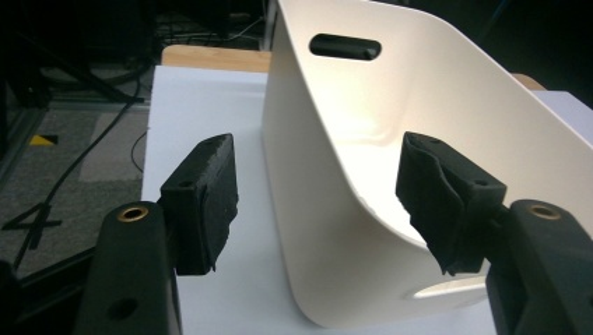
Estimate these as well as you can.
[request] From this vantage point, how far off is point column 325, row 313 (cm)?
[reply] Point column 325, row 313 sits about 19.8 cm away.
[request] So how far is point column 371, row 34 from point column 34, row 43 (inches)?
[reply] They're about 50.6 in apart.
